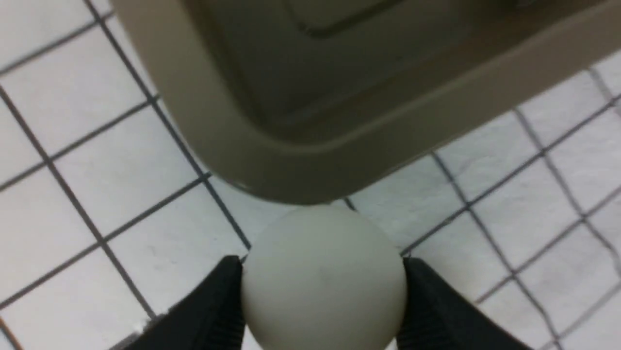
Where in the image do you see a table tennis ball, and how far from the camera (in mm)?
[322,297], 92 mm

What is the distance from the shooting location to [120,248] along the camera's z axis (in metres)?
0.17

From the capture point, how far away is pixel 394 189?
18.6 centimetres

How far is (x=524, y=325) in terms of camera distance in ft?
0.63

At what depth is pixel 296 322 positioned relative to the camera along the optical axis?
0.09 m

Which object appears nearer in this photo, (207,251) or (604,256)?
(207,251)

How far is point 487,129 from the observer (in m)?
0.19

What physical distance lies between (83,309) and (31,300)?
0.061ft

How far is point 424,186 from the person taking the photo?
0.19 m

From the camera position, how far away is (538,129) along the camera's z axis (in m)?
0.20

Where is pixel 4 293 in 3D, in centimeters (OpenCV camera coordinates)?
(-11.2, 4.1, 16.0)

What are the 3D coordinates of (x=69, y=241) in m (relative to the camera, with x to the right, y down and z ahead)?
(-0.091, 0.023, 0.164)

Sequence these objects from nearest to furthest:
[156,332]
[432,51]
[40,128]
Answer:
1. [156,332]
2. [40,128]
3. [432,51]

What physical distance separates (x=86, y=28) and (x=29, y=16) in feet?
0.07

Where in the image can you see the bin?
[272, 165]

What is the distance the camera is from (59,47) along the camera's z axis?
0.17 metres

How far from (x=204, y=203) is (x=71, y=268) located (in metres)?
0.05

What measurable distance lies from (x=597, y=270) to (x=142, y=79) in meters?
0.21
